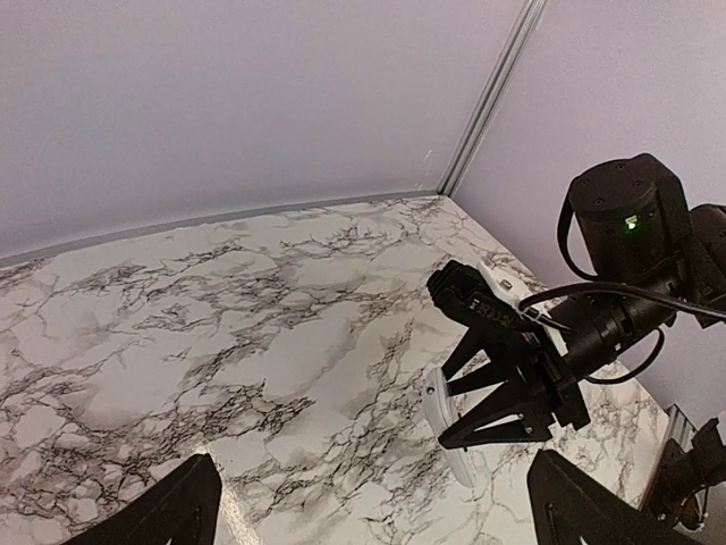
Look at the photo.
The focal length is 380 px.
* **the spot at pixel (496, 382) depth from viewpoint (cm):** 27
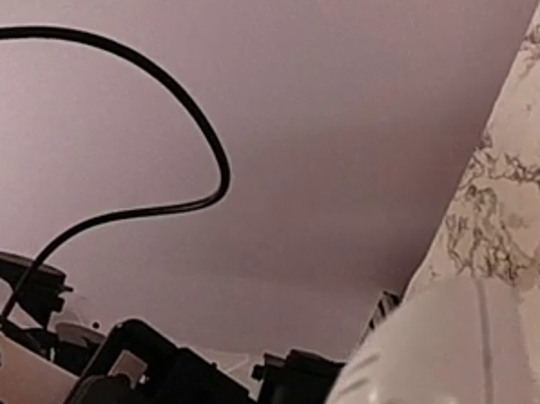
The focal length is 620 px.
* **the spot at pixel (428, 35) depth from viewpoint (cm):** 67
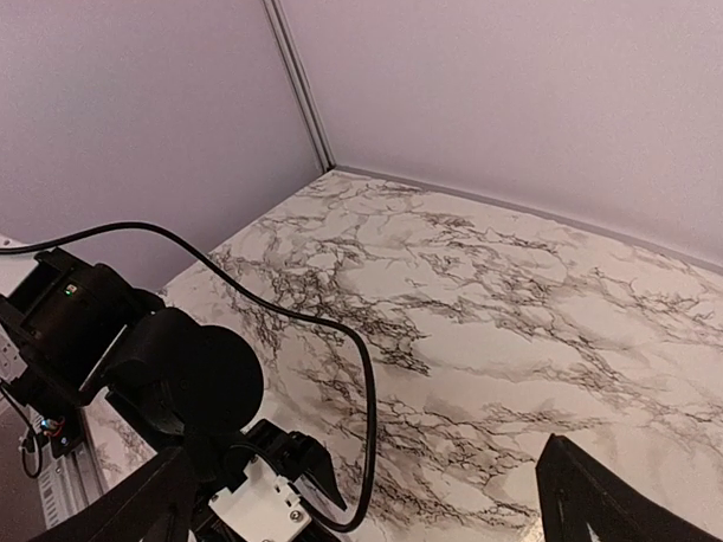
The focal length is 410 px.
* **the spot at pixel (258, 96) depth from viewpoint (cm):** 84
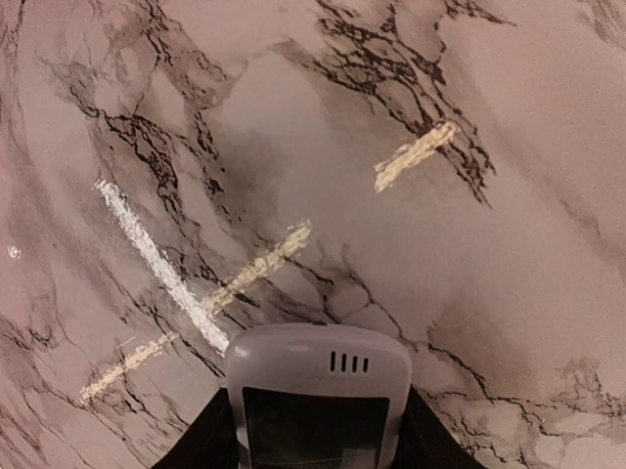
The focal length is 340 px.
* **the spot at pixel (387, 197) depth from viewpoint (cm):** 9
